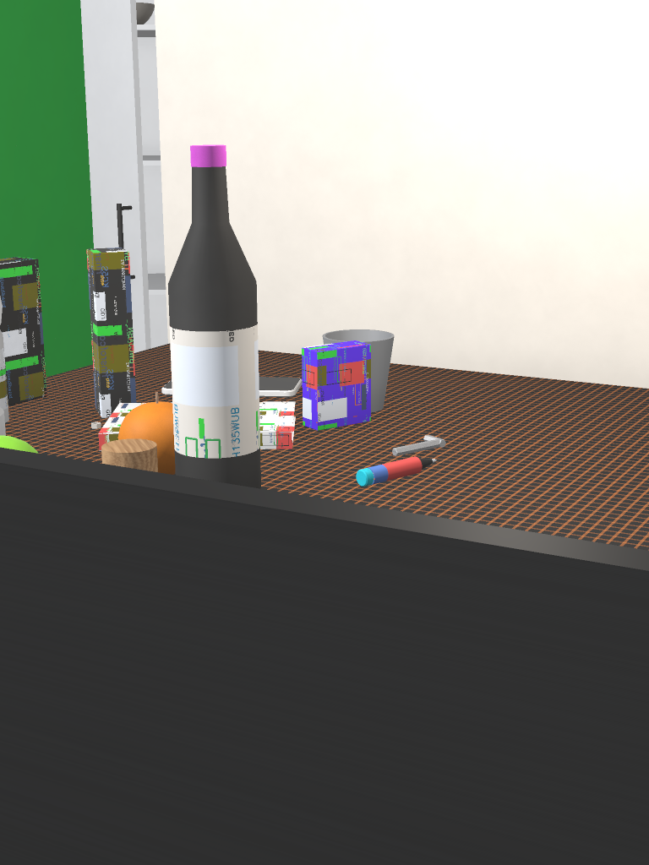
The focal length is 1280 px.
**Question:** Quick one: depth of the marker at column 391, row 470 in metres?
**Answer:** Looks like 1.16 metres.

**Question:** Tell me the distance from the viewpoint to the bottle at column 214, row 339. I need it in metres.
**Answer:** 1.07 metres from the camera.

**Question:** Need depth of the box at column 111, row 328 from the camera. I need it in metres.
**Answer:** The depth is 1.39 metres.

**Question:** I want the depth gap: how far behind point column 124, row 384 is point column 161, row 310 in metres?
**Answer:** Point column 161, row 310 is farther by 1.94 metres.

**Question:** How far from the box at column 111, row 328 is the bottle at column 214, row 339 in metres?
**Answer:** 0.35 metres

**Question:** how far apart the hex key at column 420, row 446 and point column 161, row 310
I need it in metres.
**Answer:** The distance is about 2.17 metres.

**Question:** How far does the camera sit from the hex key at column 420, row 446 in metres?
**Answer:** That's 1.26 metres.

